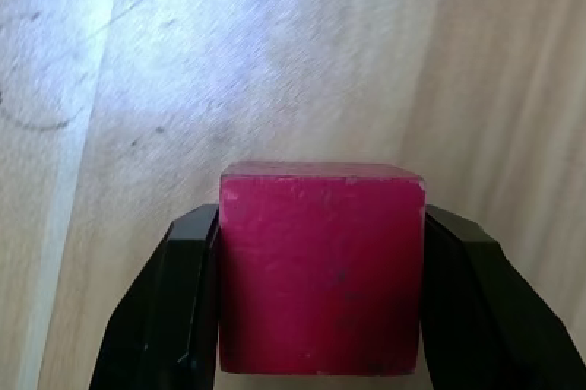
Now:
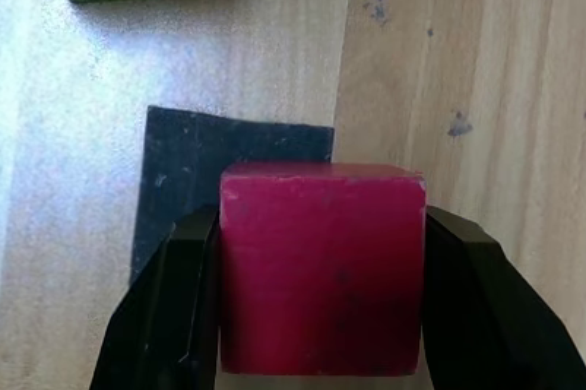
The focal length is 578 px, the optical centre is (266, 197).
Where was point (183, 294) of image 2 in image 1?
on the gripper
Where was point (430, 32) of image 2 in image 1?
out of view
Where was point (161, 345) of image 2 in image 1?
on the gripper
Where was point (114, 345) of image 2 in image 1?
on the gripper
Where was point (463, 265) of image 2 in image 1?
on the gripper
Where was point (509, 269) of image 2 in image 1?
on the gripper
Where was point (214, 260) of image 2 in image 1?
on the gripper
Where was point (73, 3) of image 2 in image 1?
out of view
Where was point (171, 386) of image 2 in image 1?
on the gripper
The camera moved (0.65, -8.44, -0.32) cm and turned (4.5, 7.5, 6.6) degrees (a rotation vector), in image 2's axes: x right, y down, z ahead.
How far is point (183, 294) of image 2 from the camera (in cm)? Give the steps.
Same point in image 1: it moves with the camera, so can't triangulate
Estimated depth ~ 9.2 cm
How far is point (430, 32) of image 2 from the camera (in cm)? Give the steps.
Same point in image 1: out of view, so can't triangulate
Estimated depth ~ 15.6 cm
